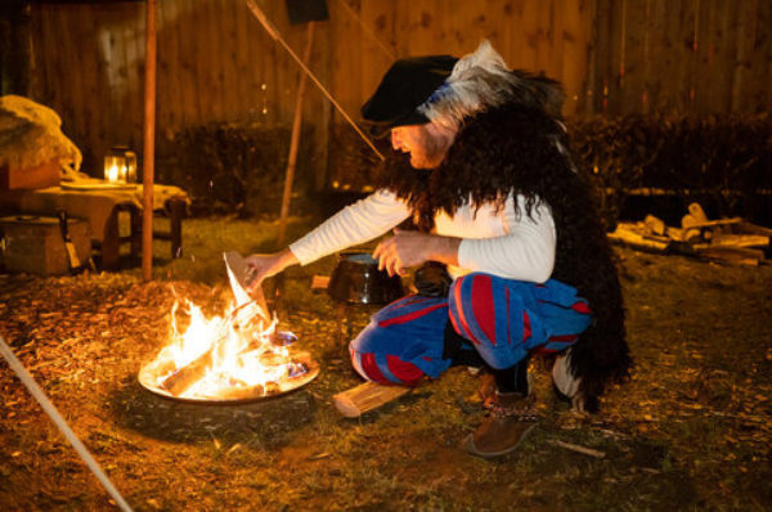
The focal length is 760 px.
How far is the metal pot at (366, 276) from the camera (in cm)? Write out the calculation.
Edge pixels: (327, 286), (404, 286)
Physical span ≈ 37.3 cm
Apparent span = 404 − 327 = 77 px
Depth = focal length × physical span / apparent span = 760 × 37.3 / 77 = 368.2 cm
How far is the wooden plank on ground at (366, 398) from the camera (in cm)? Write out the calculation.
Edge pixels: (341, 415), (409, 388)
Physical span ≈ 33.8 cm
Apparent span = √((409 − 341)² + (415 − 388)²) = 73 px
Depth = focal length × physical span / apparent span = 760 × 33.8 / 73 = 351.9 cm
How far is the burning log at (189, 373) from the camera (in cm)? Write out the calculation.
Edge pixels: (163, 389), (211, 351)
Physical span ≈ 26.4 cm
Apparent span = √((211 − 163)² + (389 − 351)²) = 61 px
Depth = focal length × physical span / apparent span = 760 × 26.4 / 61 = 328.9 cm
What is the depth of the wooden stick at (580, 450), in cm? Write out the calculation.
Edge pixels: (546, 440), (605, 456)
Physical span ≈ 25.0 cm
Apparent span = √((605 − 546)² + (456 − 440)²) = 61 px
Depth = focal length × physical span / apparent span = 760 × 25.0 / 61 = 311.5 cm
